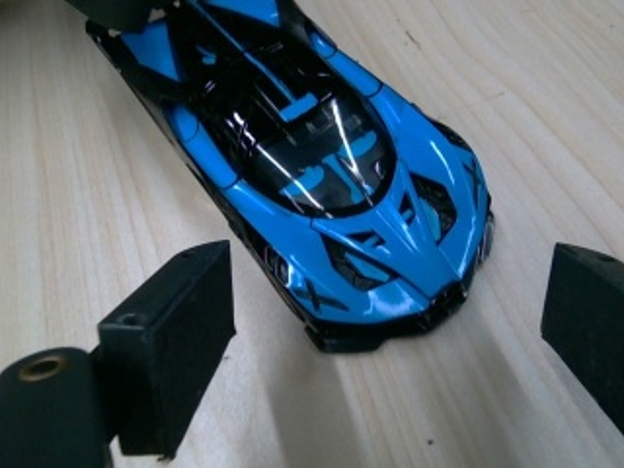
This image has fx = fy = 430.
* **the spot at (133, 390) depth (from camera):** 6.5 cm
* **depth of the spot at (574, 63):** 16.0 cm
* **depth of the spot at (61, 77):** 19.2 cm
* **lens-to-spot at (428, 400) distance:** 11.2 cm
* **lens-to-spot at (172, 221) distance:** 14.9 cm
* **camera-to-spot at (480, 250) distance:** 11.7 cm
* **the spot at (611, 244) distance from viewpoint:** 12.4 cm
